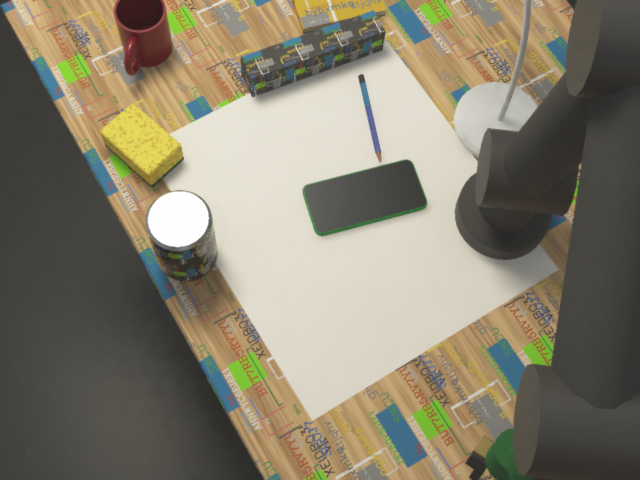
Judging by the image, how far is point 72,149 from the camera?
207.0 centimetres

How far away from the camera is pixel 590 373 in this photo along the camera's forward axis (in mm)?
699

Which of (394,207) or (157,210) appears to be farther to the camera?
(394,207)

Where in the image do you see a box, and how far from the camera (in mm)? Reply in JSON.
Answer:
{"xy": [312, 53], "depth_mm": 1202}

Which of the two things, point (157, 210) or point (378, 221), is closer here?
point (157, 210)

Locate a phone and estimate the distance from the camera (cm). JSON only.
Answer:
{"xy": [364, 197], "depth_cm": 117.0}

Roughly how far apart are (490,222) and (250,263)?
11.59 inches

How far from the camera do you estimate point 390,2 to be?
1292 mm

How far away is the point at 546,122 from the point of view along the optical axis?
0.839 meters

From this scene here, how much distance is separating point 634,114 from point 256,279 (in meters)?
0.576

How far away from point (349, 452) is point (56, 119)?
4.303 ft

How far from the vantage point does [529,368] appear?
0.748 m

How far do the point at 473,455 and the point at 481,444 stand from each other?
1.3cm

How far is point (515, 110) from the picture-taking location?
1.215m

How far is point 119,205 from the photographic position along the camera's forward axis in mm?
1162

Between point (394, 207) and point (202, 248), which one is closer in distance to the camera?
point (202, 248)

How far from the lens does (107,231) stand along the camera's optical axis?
2001 millimetres

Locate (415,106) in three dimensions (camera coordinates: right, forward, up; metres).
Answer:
(0.126, 1.232, 0.175)

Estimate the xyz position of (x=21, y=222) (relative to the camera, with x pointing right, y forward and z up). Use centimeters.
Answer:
(-63.7, 200.0, 3.7)
